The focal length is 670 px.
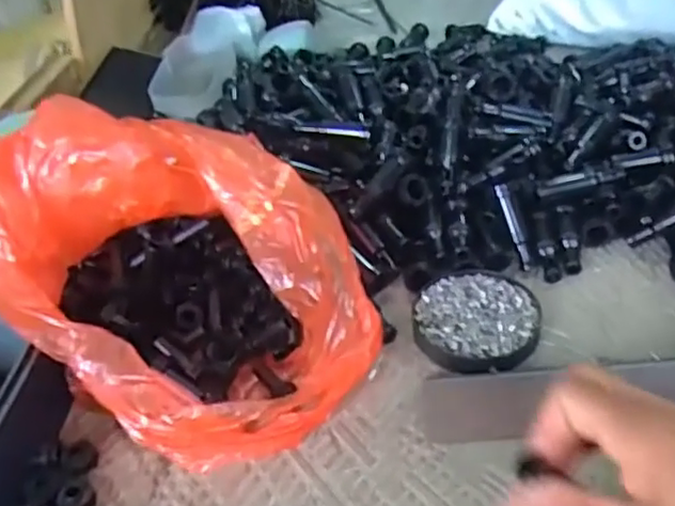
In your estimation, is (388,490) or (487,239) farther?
(487,239)

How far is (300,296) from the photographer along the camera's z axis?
1.481 feet

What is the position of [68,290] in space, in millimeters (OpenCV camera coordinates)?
(-181, 26, 459)

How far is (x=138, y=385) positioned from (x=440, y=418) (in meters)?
0.172

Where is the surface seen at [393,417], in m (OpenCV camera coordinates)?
(0.034, 0.100, 0.403)

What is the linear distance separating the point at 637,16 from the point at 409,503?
23.89 inches

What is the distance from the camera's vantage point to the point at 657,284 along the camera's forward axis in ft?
1.540

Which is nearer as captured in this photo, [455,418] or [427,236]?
[455,418]

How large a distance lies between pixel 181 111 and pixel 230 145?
0.681 feet

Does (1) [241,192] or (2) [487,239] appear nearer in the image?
(1) [241,192]

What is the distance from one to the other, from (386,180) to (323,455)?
0.212m

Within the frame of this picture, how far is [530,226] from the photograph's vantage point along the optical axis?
507 millimetres

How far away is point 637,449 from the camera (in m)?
0.248

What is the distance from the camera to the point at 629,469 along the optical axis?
0.816ft

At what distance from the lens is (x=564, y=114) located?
56.2 cm

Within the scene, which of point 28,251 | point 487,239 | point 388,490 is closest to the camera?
point 388,490

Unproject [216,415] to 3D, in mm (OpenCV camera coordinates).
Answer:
(-64, 86, 356)

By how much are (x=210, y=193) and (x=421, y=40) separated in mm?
507

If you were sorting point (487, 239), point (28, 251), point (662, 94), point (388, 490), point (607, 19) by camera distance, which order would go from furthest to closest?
point (607, 19) > point (662, 94) > point (487, 239) > point (28, 251) > point (388, 490)

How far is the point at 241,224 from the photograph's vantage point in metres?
0.451

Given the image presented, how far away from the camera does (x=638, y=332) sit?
1.438ft

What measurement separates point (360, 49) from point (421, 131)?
314mm

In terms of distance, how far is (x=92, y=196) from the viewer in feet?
1.420
